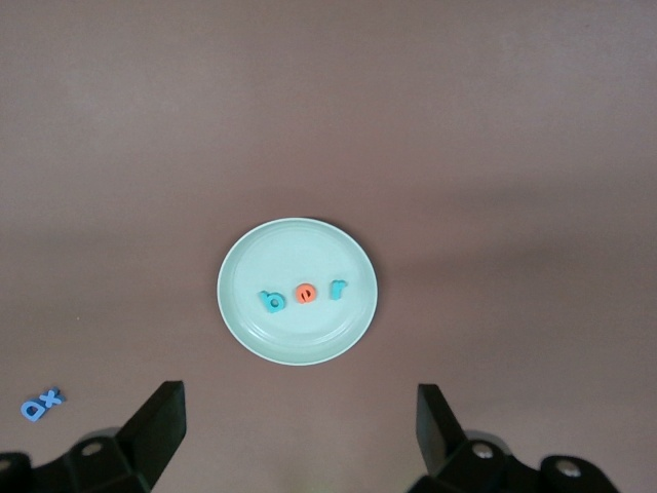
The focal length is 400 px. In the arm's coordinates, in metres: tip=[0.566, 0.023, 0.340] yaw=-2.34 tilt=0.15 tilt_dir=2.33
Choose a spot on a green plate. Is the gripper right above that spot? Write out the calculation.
Green plate: pixel (297, 248)
Where the gripper would land: (321, 227)
Error right in the picture: about -0.031 m
Error up in the picture: about -0.028 m
Picture right, in the arm's axes = (cos(yaw), sin(yaw)) = (cos(-2.34), sin(-2.34)) = (-0.696, -0.718)
Picture up, in the arm's axes = (-sin(yaw), cos(yaw)) = (0.718, -0.696)
Move = error right * picture right + error up * picture up = -0.031 * (-0.696, -0.718) + (-0.028) * (0.718, -0.696) = (0.001, 0.042) m
Target = tip + move = (0.566, 0.023) + (0.001, 0.042) = (0.567, 0.065) m
Length of the move = sqrt(0.001^2 + 0.042^2) = 0.042 m
Lined up (within 0.02 m)? 0.042 >= 0.02, so no
